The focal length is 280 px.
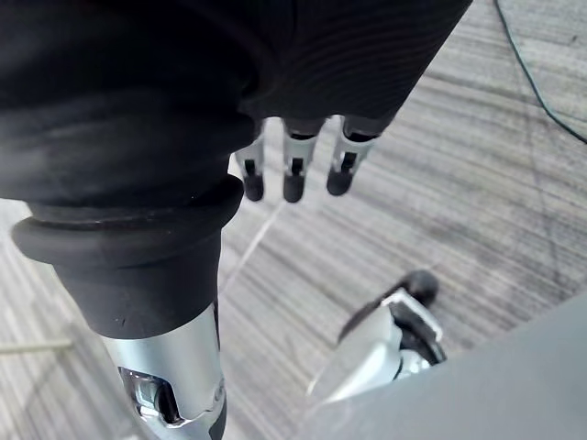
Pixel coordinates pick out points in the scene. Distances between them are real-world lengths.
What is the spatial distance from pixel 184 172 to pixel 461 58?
2.222ft

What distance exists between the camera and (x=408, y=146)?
0.533 m

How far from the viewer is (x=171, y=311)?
6.7 centimetres

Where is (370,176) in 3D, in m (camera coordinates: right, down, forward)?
(0.169, -0.110, 0.550)

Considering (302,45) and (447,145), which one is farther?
(447,145)

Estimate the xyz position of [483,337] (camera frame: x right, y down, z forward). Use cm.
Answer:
(30.2, 16.2, 41.8)

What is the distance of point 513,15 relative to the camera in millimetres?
503

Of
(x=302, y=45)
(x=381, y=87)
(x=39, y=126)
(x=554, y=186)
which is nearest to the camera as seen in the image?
(x=39, y=126)

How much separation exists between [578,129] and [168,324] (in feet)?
2.093

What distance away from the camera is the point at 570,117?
17.12 inches

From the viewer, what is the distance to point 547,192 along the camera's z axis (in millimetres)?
429

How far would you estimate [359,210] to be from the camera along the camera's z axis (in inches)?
21.39

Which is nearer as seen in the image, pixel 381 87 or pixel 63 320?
pixel 381 87

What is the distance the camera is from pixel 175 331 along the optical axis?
0.070 meters

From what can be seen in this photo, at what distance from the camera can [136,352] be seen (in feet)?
0.227

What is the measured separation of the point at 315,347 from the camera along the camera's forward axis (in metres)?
0.513

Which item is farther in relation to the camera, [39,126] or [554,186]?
[554,186]

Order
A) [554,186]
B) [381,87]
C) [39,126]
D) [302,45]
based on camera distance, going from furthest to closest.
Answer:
[554,186] → [381,87] → [302,45] → [39,126]

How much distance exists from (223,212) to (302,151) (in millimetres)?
105

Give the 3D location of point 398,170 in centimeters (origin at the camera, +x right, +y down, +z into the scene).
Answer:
(21.7, -11.8, 53.0)

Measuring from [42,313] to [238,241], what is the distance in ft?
2.500

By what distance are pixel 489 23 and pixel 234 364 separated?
841 mm

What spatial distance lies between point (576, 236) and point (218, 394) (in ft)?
1.819
